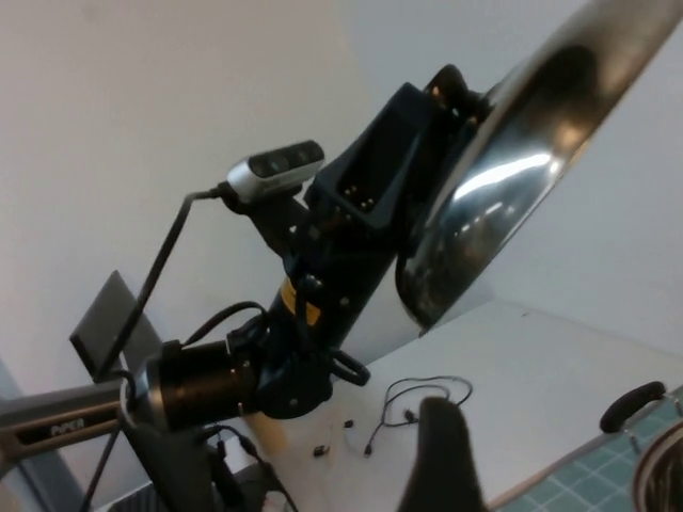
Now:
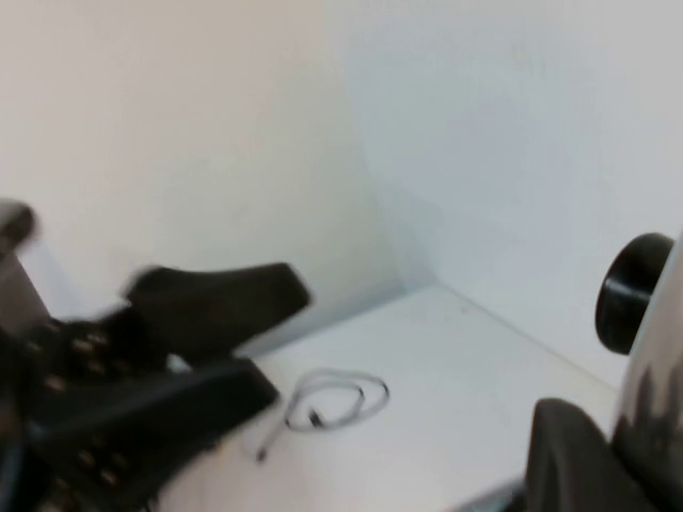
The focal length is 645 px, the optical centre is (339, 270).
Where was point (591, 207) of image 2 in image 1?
[630, 191]
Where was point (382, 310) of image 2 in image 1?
[450, 327]
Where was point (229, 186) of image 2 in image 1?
hidden
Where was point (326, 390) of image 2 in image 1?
[414, 395]
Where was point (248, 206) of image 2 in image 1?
hidden
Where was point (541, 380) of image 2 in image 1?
[608, 355]
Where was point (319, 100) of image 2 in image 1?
hidden
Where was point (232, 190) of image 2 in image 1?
hidden
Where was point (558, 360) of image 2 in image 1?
[621, 338]
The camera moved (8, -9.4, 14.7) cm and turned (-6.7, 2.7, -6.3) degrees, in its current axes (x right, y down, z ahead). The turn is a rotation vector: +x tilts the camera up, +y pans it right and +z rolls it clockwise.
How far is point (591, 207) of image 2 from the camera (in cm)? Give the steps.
Same point in image 1: (630, 191)
Lens distortion: small
With the camera's turn undone = (630, 191) rotated by (6.7, -2.7, 6.3) degrees = (610, 147)
Disparity in y = 147 − 207 = -60 px
Pixels from centre = 147 − 270 = -123 px
Depth = (focal length × move down − pixels from centre × move ahead) ÷ disparity = (645 × (-9.4) − (-123) × 14.7) ÷ (-60) = (-6063 − (-1808.1)) ÷ (-60) = -4254.9 ÷ (-60) = 70.9 cm
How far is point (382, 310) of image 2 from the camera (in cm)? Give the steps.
Same point in image 1: (450, 327)
Lens distortion: small
With the camera's turn undone = (450, 327) rotated by (6.7, -2.7, 6.3) degrees = (416, 261)
Disparity in y = 261 − 310 = -49 px
Pixels from centre = 261 − 270 = -9 px
Depth = (focal length × move down − pixels from centre × move ahead) ÷ disparity = (645 × (-9.4) − (-9) × 14.7) ÷ (-49) = (-6063 − (-132.3)) ÷ (-49) = -5930.7 ÷ (-49) = 121.0 cm
